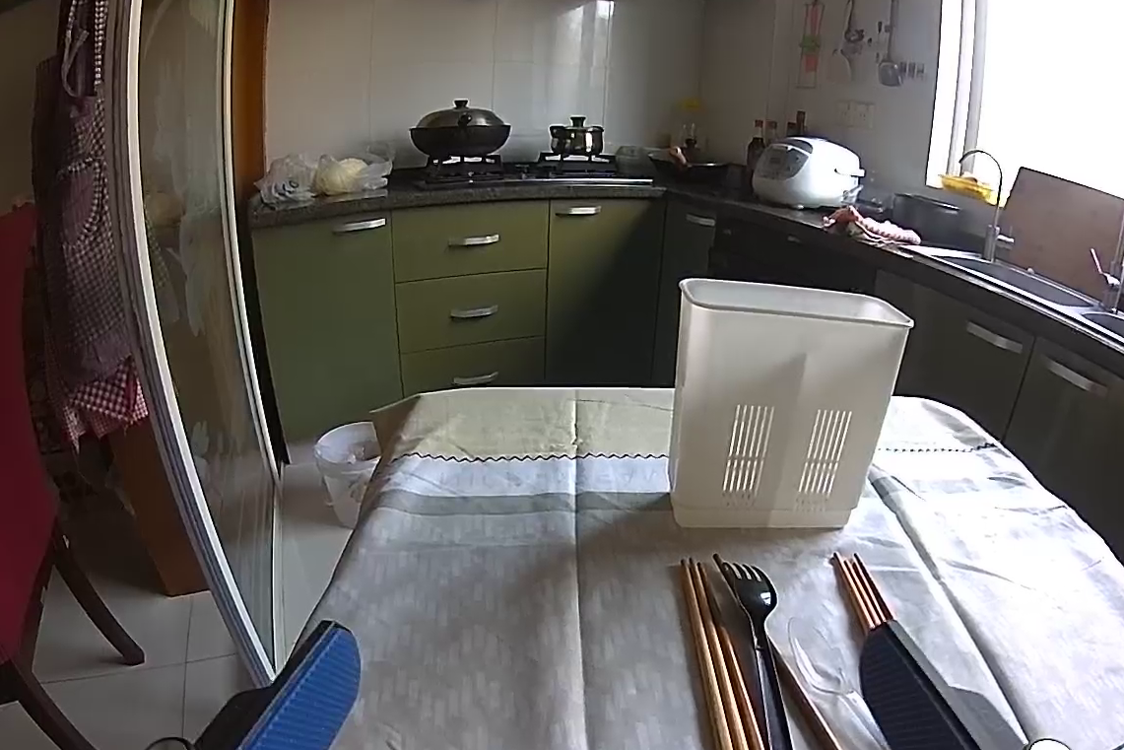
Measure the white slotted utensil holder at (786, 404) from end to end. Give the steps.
True size ≈ 16.8 cm
Opposite edges: (779, 529), (797, 287)
Size in pixels = sqrt((797 - 779)^2 + (529 - 287)^2) = 243 px
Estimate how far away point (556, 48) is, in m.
1.909
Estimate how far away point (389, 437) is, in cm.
56.1
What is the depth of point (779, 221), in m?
1.388
